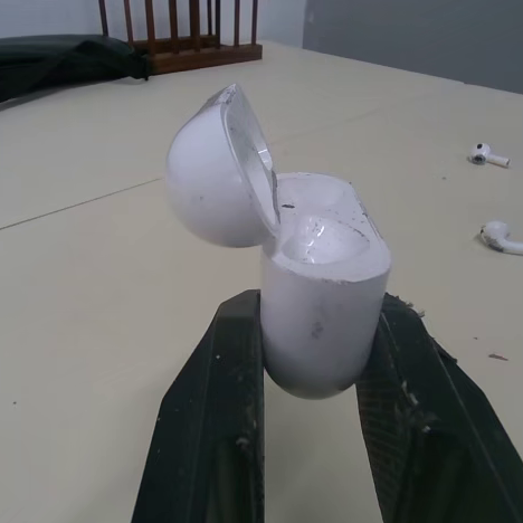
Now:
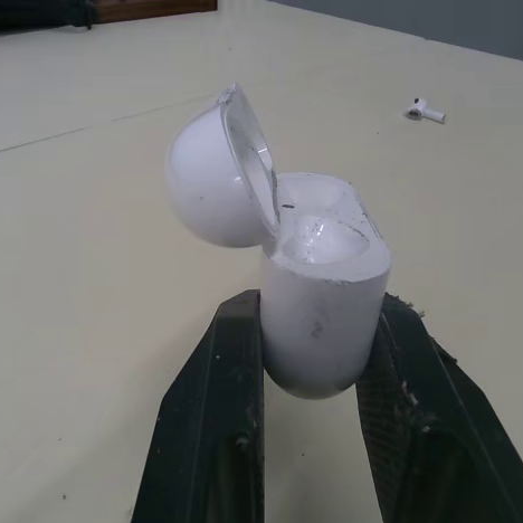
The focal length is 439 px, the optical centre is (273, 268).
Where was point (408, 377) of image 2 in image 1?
on the gripper
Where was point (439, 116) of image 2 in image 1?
[504, 161]
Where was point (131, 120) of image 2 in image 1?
hidden
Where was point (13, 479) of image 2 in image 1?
out of view
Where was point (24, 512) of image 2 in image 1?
out of view
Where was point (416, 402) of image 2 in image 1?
on the gripper
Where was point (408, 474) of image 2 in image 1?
on the gripper
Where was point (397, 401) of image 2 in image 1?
on the gripper
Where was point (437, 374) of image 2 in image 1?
on the gripper
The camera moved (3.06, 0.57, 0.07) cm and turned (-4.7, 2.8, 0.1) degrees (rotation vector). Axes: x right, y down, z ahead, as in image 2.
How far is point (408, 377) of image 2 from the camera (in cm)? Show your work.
In image 1: it moves with the camera, so can't triangulate
Depth by eye ≈ 6.4 cm
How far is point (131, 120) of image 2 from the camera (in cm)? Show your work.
In image 1: hidden, so can't triangulate
Depth by eye ≈ 28.0 cm
